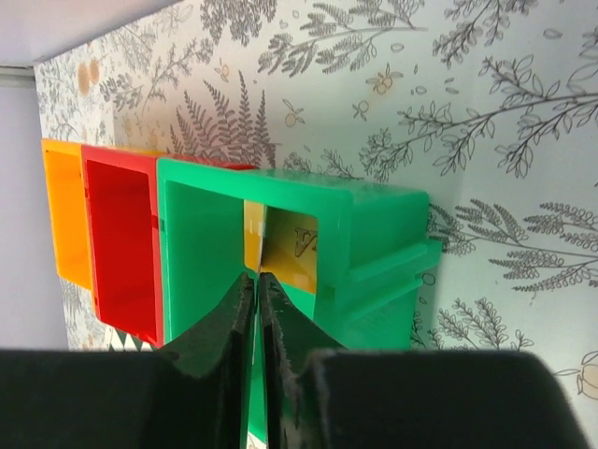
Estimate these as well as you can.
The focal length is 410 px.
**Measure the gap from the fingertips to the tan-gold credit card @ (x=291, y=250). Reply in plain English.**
The tan-gold credit card @ (x=291, y=250) sits 6.5 cm from the gripper's fingertips.

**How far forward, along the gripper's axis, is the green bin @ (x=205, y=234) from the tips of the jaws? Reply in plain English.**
The green bin @ (x=205, y=234) lies ahead of the gripper tips, along the gripper axis, by 6.0 cm.

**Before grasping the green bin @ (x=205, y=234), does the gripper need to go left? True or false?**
True

